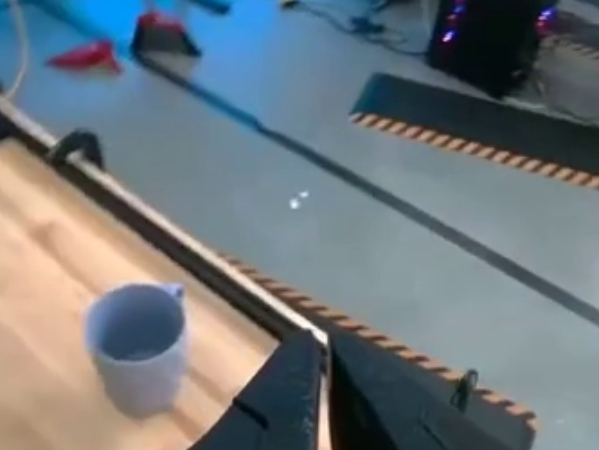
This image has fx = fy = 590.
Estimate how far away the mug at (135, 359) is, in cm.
54.5
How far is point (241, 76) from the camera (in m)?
2.83
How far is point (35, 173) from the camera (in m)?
0.79
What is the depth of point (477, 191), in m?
2.33
